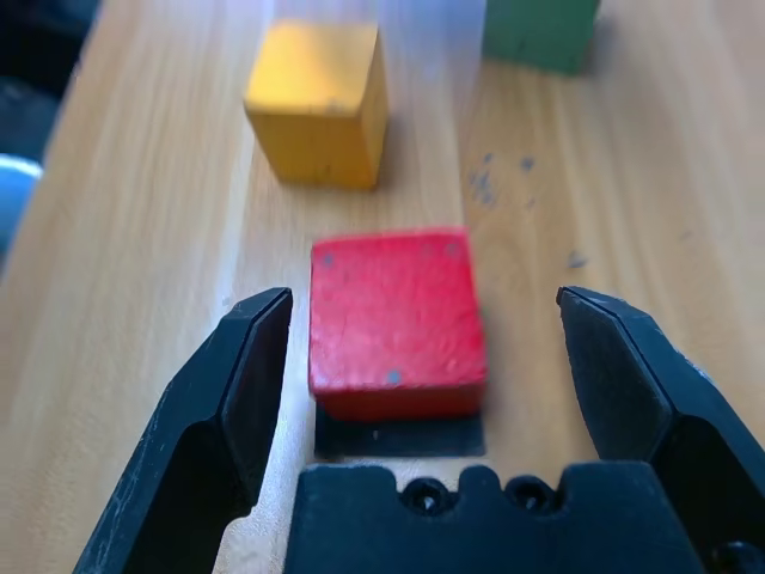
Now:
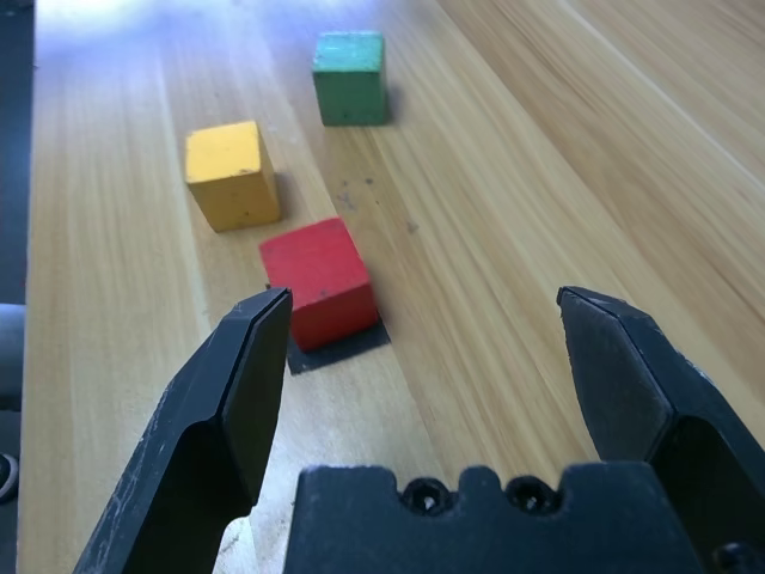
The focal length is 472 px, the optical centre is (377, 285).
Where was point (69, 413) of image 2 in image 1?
[17, 390]
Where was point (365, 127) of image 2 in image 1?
[546, 72]
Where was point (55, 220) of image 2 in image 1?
[94, 110]
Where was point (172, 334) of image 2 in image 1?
[175, 321]
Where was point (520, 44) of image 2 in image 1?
out of view
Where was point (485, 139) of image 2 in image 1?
[746, 140]
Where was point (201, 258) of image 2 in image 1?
[248, 217]
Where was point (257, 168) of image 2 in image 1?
[354, 105]
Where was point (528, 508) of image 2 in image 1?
on the gripper
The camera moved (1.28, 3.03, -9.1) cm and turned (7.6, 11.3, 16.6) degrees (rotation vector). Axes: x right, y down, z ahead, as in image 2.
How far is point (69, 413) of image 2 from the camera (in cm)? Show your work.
Match in image 1: (17, 390)
Lens distortion: small
Without the rotation = (17, 390) rotated by (-7.6, -11.3, -16.6) degrees = (-117, 629)
Shift in y = 629 - 413 = 216 px
Pixels from centre = 629 - 285 = 344 px
Depth = (focal length * move down - pixels from centre * move ahead) / shift = (472 * 3.03 - 344 * (-9.1)) / 216 = (1430.16 - (-3130.4)) / 216 = 4560.56 / 216 = 21.1 cm
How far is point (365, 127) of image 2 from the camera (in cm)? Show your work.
Match in image 1: (546, 72)
Lens distortion: small
Without the rotation = (546, 72) rotated by (-7.6, -11.3, -16.6) degrees = (390, 126)
Shift in x = 390 - 365 = 25 px
Pixels from centre = 390 - 377 = 13 px
Depth = (focal length * move right - pixels from centre * move ahead) / shift = (472 * 1.28 - 13 * (-9.1)) / 25 = (604.16 - (-118.3)) / 25 = 722.46 / 25 = 28.9 cm
